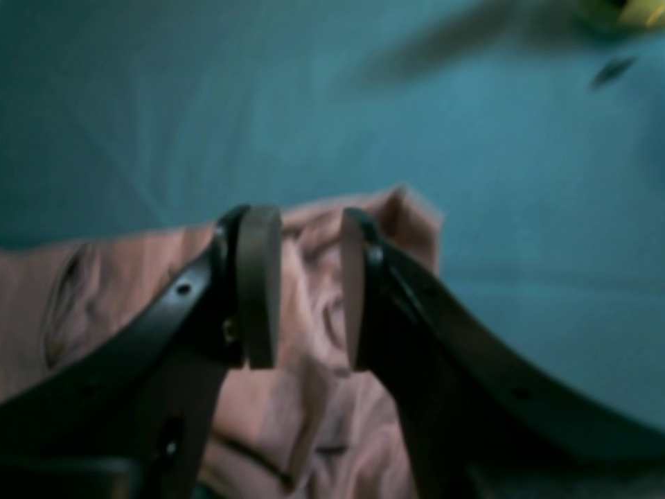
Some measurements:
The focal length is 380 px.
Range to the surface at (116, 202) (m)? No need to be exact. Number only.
0.34
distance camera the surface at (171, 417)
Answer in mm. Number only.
68
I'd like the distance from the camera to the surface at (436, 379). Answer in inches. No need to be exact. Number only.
3
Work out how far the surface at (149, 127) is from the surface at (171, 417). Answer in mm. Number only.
353
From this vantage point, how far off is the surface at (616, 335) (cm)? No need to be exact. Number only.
22
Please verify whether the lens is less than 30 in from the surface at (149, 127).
Yep.
